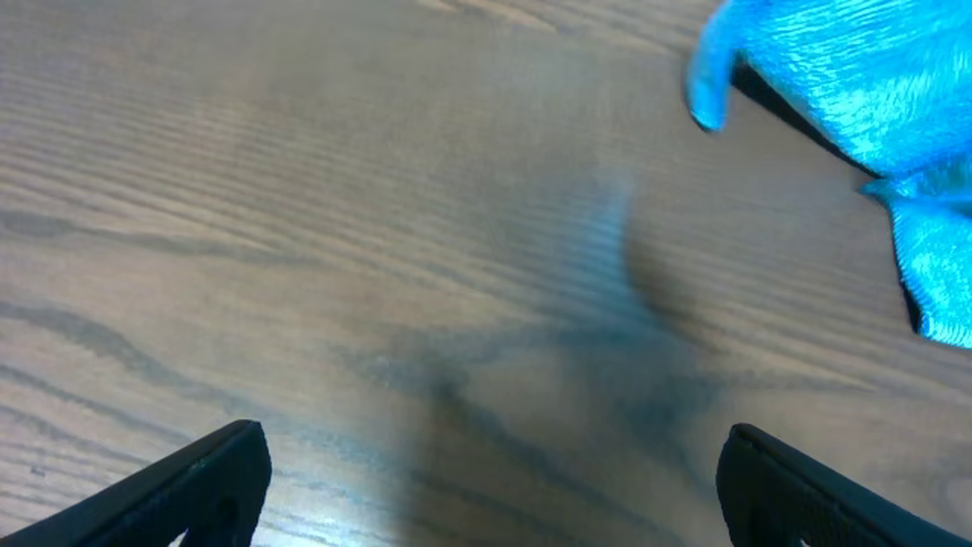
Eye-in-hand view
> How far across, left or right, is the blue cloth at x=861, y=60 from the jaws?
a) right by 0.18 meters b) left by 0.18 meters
a)
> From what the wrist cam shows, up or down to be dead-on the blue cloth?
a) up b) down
a)
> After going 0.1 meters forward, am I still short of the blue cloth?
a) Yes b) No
a)
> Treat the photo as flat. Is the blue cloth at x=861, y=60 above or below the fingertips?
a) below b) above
b)
